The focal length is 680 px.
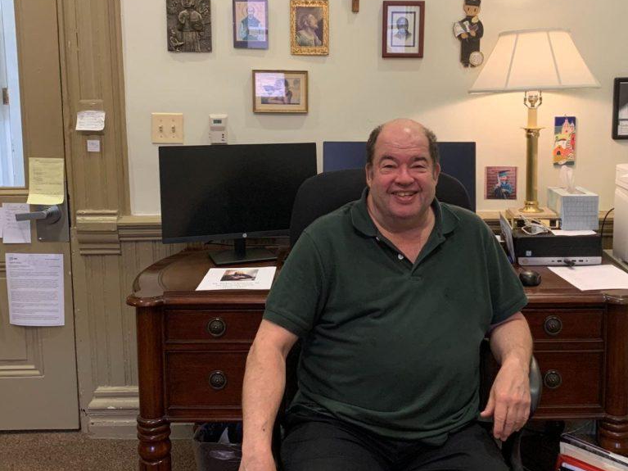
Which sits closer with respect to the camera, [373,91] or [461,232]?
[461,232]

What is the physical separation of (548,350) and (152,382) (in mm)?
1118

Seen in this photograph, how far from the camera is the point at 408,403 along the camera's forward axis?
1577mm

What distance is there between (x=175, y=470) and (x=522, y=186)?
1624 millimetres

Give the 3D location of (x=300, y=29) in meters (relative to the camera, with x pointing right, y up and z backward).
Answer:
(-0.05, 0.74, -2.41)

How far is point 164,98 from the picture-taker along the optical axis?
2.47 metres

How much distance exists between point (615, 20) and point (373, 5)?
0.88 meters

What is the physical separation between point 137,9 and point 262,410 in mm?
1579

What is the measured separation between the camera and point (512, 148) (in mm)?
2482

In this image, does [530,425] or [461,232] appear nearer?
[461,232]

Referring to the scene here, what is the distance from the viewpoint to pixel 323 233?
5.36 feet

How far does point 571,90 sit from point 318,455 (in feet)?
5.39

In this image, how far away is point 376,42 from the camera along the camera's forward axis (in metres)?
2.41

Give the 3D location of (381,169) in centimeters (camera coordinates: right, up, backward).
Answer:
(16, 16, -160)

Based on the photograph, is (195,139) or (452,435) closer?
(452,435)

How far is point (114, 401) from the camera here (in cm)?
269

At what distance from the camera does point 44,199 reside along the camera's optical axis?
253 cm

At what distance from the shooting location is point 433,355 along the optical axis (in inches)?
61.5

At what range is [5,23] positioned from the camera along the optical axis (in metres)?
2.48

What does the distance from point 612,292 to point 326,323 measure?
2.84 ft

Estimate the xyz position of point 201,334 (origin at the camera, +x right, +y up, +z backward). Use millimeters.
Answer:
(-314, -275, -1965)
